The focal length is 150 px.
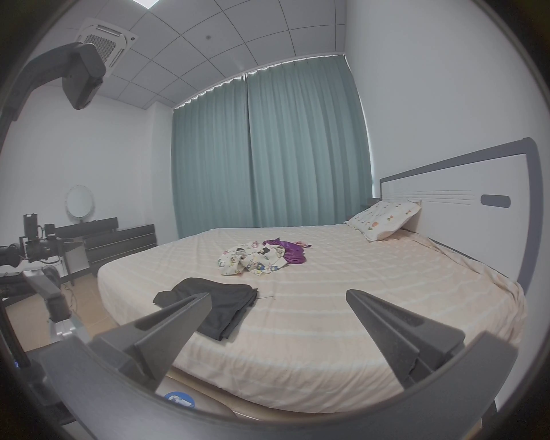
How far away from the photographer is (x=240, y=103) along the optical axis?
1.921m

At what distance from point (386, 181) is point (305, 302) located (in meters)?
1.391

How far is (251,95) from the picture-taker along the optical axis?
6.111ft

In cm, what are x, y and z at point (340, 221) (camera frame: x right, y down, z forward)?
(85.9, 0.8, 184.5)

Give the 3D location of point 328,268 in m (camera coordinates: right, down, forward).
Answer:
(0.227, 0.201, 0.587)

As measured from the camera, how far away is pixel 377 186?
58.24 inches

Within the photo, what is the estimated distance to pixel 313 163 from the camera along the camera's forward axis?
1.804 meters

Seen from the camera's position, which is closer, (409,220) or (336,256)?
(336,256)

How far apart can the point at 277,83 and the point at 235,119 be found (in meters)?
0.858

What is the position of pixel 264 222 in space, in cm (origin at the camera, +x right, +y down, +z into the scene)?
(-13.8, 2.5, 209.4)

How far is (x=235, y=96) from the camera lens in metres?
1.923

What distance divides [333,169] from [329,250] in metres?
1.329

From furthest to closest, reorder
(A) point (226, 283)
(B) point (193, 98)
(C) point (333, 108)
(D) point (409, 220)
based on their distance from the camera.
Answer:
(B) point (193, 98)
(C) point (333, 108)
(D) point (409, 220)
(A) point (226, 283)

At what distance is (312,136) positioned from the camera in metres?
1.745

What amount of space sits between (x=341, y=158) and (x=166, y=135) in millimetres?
3136

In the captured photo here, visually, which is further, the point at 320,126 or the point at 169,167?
the point at 169,167

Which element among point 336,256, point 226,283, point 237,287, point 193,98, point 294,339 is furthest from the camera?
point 193,98

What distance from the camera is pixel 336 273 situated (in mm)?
541

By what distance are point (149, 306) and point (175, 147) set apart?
3.027 metres

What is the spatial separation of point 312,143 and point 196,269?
73.73 inches

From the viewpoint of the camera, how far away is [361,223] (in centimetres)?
110.4

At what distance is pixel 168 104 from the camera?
2.122 meters

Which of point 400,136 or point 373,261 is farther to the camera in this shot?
point 400,136
